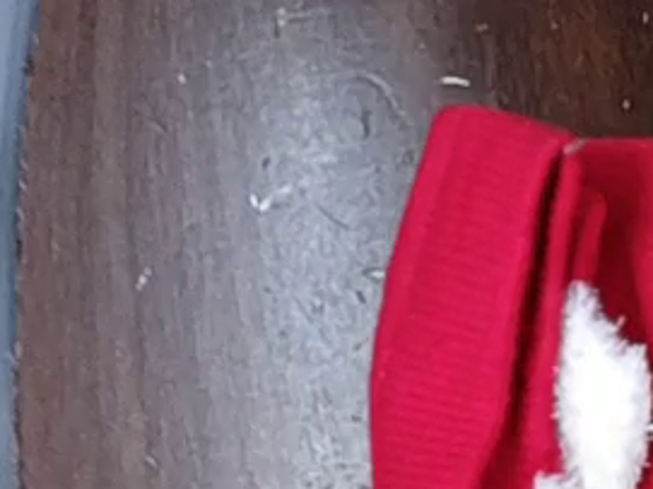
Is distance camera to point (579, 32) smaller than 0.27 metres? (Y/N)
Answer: Y
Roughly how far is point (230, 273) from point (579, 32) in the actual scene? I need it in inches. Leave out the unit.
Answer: 2.6
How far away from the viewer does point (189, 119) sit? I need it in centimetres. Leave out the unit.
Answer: 13.8
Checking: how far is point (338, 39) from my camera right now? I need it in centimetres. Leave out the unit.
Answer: 13.1
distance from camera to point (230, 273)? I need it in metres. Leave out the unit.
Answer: 0.128
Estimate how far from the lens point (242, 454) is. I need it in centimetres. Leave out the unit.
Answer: 12.0
